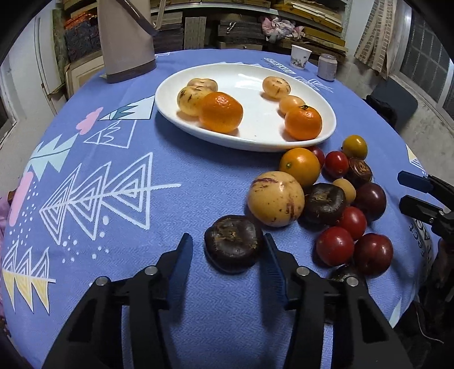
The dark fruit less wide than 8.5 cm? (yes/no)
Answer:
Yes
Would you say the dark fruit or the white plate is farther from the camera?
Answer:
white plate
